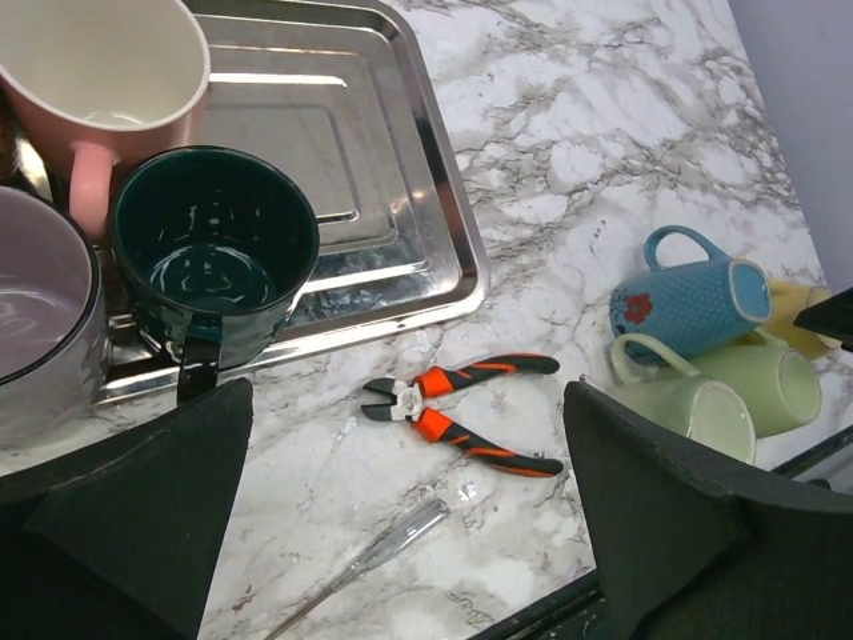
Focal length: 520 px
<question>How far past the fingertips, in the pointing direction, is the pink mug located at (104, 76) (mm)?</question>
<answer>approximately 192 mm</answer>
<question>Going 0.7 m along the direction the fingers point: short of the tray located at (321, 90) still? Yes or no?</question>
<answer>no</answer>
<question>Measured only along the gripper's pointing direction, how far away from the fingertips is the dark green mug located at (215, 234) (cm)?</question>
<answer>approximately 15.2 cm</answer>
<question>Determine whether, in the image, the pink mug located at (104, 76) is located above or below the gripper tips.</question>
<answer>above</answer>
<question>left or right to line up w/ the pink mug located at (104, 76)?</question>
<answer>left</answer>
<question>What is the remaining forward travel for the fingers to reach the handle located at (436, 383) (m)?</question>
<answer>approximately 0.112 m</answer>
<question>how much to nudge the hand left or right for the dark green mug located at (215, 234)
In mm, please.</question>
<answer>left 117 mm</answer>
